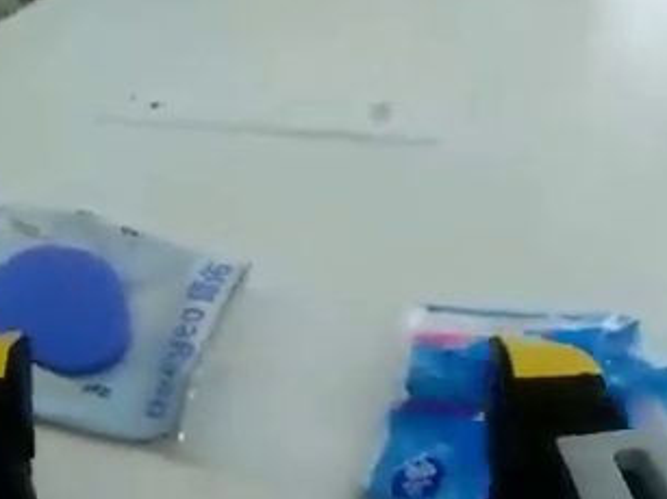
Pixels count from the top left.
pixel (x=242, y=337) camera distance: 0.224 metres.
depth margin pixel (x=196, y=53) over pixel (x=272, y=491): 0.267 metres.
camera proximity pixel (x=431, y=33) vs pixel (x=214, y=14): Pixel (x=431, y=33).
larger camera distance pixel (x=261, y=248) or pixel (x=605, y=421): Pixel (x=261, y=248).
